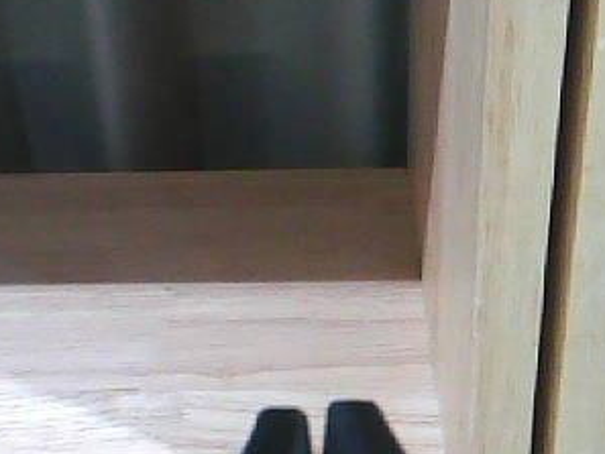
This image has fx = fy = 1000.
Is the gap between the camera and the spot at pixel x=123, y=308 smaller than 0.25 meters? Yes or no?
No.
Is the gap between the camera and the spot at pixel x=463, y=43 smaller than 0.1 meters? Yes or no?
No.
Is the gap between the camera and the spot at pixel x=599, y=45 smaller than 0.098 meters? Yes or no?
No.
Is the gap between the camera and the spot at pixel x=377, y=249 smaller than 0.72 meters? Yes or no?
Yes.
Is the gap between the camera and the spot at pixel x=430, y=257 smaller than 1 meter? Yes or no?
Yes.
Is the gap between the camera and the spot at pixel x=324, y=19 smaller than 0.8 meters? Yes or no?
Yes.
